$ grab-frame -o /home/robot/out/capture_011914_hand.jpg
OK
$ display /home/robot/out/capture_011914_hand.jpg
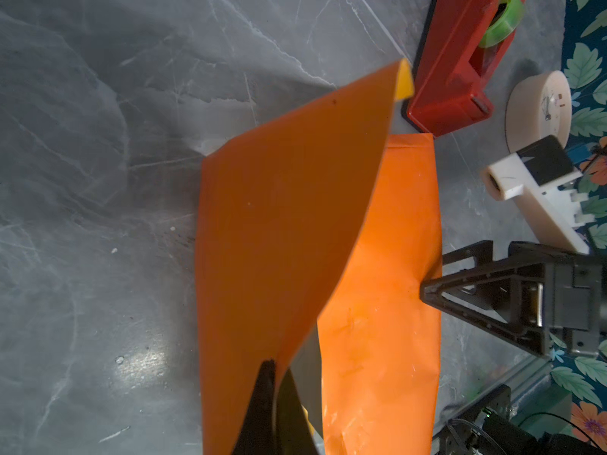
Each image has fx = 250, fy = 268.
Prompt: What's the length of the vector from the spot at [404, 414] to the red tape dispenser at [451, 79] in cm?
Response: 29.6

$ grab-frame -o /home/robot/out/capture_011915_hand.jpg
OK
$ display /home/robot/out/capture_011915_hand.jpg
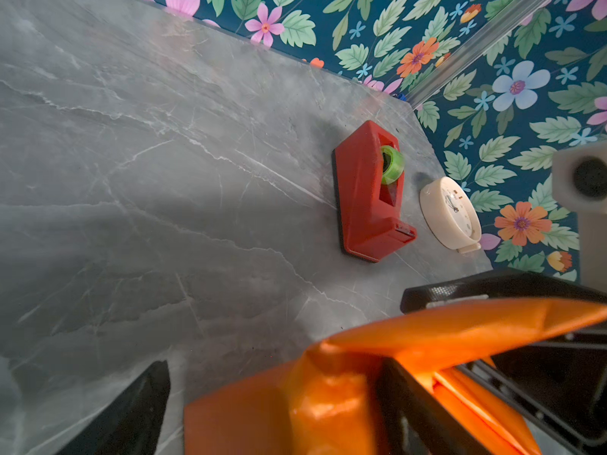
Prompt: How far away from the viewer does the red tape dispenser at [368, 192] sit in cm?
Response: 30.3

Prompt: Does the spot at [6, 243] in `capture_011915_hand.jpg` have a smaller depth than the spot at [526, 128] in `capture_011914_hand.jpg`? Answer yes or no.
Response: Yes

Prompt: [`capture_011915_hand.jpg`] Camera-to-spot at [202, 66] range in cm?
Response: 28.4

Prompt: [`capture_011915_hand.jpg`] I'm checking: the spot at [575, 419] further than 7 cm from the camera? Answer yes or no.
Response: Yes

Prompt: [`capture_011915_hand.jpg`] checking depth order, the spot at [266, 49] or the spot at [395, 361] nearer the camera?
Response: spot at [395, 361]

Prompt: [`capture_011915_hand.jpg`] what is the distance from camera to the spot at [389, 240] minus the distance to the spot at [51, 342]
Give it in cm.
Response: 16.2

